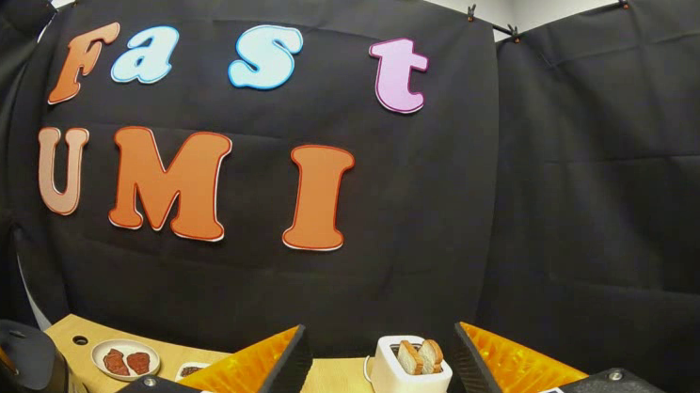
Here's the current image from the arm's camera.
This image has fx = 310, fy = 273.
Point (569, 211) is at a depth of 69 cm.
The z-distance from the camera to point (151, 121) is 73 cm.
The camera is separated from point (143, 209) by 74 cm.
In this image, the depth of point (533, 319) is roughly 70 cm.
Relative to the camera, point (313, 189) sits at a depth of 83 cm.
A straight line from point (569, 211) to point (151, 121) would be 125 cm long.
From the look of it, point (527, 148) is 88 cm from the camera.
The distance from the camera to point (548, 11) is 114 cm.
